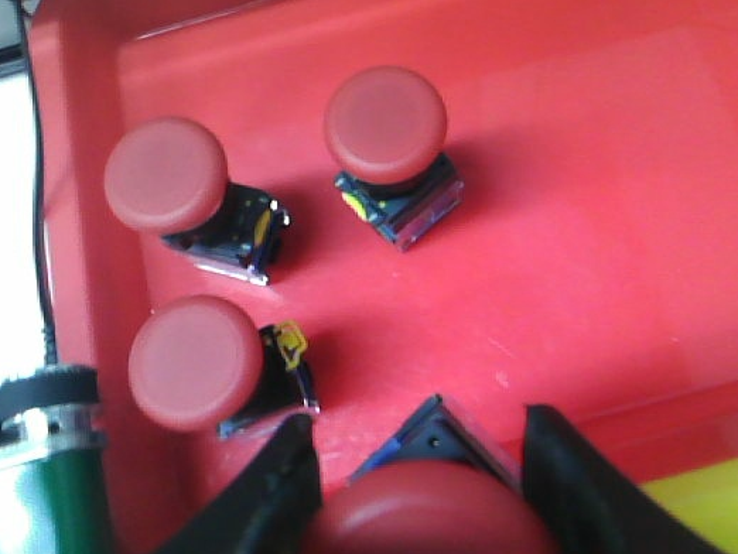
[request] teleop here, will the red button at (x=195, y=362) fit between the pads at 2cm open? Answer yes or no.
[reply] No
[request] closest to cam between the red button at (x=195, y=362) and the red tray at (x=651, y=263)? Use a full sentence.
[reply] Looking at the red button at (x=195, y=362) and the red tray at (x=651, y=263), what sits nearer the lens is the red button.
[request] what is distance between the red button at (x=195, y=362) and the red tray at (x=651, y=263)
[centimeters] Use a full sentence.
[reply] Taking depth into account, the red button at (x=195, y=362) and the red tray at (x=651, y=263) are 17.3cm apart.
